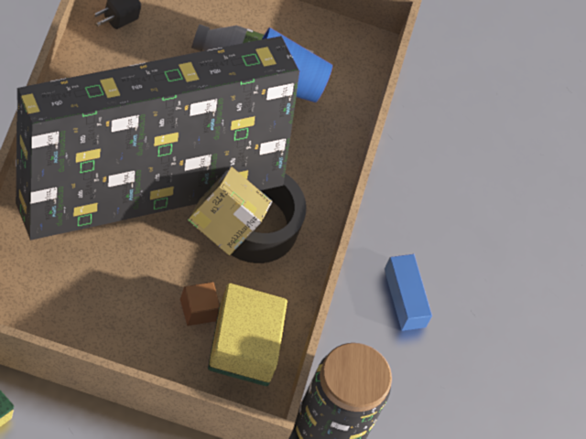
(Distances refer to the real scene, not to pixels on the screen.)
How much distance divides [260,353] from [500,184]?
17.25 inches

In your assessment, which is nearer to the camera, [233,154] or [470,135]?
[233,154]

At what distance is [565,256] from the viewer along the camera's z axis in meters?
2.724

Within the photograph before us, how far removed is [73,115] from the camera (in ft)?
7.906

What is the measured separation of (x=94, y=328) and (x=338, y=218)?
0.325m

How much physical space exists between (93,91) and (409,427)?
520 millimetres

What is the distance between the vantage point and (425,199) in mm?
2725

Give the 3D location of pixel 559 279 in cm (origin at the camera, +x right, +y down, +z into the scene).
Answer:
(31.2, 7.0, 270.7)

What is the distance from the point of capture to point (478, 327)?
2.655 m

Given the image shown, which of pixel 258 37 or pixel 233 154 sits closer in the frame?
pixel 233 154

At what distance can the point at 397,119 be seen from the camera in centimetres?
277.3

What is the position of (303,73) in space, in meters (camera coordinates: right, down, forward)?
(0.012, -0.168, 2.658)

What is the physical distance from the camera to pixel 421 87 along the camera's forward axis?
280.2 cm

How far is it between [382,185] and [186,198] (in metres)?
0.266

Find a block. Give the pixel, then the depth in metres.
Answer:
[200, 304], 2.559 metres

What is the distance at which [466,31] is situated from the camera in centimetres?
285.5

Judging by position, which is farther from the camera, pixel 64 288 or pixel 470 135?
pixel 470 135

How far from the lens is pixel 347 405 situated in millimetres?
2423
